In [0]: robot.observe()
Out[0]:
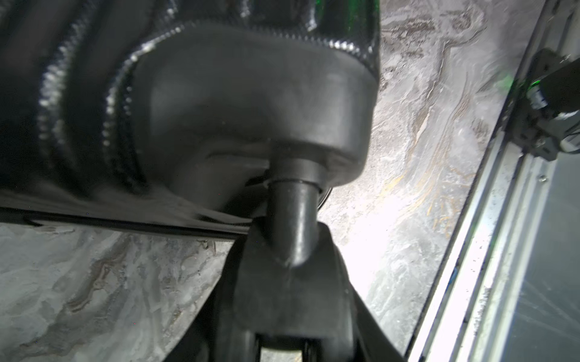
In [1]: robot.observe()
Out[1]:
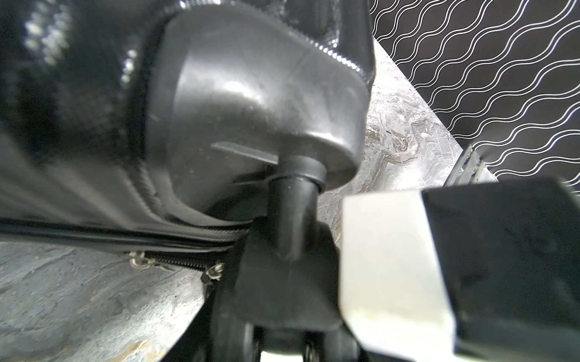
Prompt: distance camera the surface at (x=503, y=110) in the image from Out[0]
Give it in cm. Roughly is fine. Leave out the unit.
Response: 33

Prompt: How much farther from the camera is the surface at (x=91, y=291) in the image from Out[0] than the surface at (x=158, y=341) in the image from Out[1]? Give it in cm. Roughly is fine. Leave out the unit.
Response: 5

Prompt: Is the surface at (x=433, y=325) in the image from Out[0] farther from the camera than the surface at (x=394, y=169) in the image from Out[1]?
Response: no

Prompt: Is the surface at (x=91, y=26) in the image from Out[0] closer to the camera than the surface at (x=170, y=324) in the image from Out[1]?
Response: yes

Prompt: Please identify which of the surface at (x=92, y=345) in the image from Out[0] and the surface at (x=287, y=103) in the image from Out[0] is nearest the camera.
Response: surface at (x=287, y=103) in the image from Out[0]

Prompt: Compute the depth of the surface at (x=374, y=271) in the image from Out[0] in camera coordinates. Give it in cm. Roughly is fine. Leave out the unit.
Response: 26

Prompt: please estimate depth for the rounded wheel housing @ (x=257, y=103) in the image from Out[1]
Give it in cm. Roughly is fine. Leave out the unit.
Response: 6

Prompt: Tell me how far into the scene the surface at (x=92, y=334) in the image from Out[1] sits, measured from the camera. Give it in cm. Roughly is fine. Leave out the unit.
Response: 17

